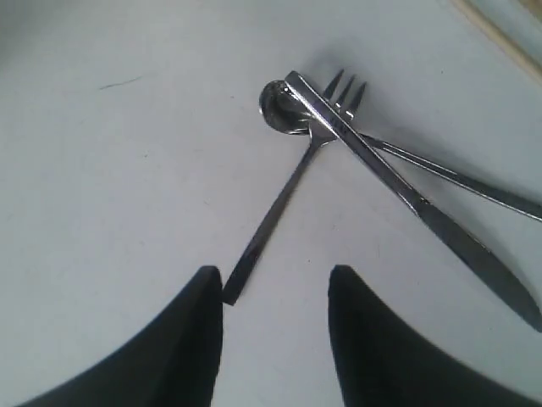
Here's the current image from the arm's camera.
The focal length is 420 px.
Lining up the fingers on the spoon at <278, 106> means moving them 3 millimetres right and 28 millimetres up.
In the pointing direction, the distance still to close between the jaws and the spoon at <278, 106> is 149 millimetres.
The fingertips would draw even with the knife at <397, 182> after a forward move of 136 millimetres.
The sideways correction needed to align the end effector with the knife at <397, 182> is 76 millimetres right.
